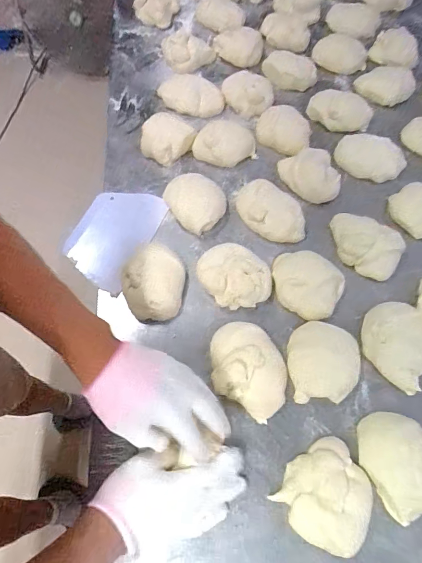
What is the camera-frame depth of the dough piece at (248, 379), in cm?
49.9
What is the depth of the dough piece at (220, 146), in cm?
66.6
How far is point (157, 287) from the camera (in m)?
0.537
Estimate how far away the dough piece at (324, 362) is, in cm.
50.4
